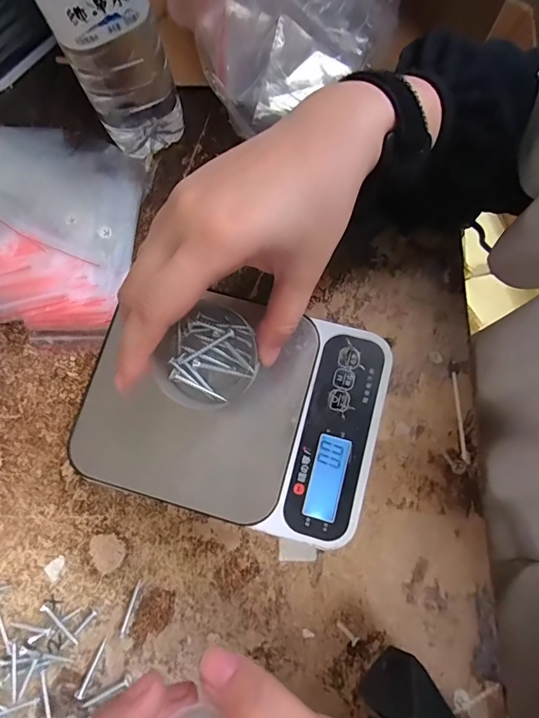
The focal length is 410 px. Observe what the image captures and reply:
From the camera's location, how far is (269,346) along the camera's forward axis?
0.210 meters

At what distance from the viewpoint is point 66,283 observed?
0.952 ft

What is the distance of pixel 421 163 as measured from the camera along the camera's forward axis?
8.31 inches

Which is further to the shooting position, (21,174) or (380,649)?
(21,174)

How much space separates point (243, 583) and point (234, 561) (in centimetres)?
1.4

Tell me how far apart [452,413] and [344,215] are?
0.174 metres

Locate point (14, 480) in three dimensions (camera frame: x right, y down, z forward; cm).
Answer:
(-18.2, 8.7, 29.0)

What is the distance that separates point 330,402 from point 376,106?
0.556ft

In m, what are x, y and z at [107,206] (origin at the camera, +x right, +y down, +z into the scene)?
(-0.130, -0.122, 0.325)

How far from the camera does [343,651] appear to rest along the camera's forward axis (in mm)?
261

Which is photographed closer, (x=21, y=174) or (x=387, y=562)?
(x=387, y=562)

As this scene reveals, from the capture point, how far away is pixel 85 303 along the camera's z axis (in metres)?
0.289

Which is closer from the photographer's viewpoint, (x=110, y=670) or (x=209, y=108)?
(x=110, y=670)

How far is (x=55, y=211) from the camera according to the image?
1.051 ft

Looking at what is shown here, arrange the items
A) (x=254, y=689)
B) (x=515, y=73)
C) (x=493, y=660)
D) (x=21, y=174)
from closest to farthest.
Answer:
(x=254, y=689)
(x=515, y=73)
(x=493, y=660)
(x=21, y=174)

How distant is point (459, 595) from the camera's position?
26.5 cm

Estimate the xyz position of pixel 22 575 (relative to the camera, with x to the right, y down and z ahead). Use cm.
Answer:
(-16.8, 14.8, 27.7)

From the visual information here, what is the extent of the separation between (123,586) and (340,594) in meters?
0.145

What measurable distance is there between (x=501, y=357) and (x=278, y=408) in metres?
0.152

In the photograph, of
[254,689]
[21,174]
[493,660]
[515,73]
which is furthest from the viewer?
[21,174]

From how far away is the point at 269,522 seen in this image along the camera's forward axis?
25.9 centimetres

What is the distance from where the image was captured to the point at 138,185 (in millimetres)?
333

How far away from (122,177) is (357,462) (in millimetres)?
290
